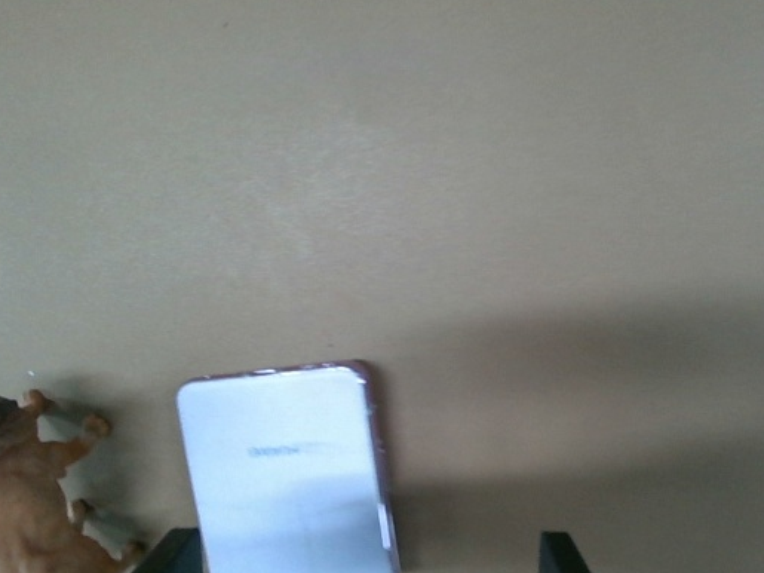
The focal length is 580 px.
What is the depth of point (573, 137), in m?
0.199
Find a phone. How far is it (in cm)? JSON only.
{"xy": [281, 443], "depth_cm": 21.0}
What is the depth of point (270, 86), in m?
0.211
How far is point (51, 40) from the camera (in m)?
0.219
